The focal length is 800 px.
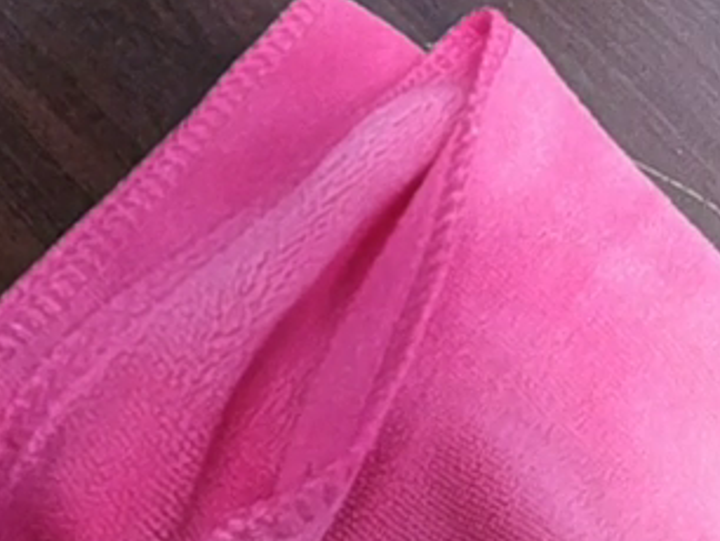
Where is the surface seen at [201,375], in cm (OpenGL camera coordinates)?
(-2.1, -1.4, -10.6)

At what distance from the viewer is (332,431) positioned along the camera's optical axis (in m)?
0.112

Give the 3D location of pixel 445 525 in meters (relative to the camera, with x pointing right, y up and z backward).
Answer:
(0.013, -0.037, -0.113)

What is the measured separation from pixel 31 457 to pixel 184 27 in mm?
103

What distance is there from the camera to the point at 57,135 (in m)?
0.141

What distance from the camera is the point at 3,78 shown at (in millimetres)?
141

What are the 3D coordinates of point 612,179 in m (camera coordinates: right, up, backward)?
(0.050, 0.017, -0.151)

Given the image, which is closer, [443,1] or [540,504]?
[540,504]

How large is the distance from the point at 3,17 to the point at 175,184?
0.056 metres

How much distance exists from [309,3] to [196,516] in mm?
104

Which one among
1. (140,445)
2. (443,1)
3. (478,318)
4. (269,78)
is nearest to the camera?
(140,445)

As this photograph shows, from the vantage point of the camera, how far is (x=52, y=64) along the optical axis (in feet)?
0.481

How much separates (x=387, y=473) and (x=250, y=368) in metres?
0.025

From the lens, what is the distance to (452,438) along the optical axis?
0.118m

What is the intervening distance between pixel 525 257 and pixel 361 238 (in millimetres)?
31

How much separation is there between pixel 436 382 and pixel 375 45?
0.246 feet

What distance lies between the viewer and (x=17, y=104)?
0.140 meters

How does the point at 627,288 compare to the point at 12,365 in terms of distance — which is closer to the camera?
the point at 12,365

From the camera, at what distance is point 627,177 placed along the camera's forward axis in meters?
0.154

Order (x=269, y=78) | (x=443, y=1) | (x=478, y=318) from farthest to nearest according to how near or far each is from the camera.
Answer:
(x=443, y=1) > (x=269, y=78) > (x=478, y=318)

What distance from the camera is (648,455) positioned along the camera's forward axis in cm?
13.1

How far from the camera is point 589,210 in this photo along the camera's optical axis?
5.74 inches

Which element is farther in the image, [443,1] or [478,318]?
[443,1]
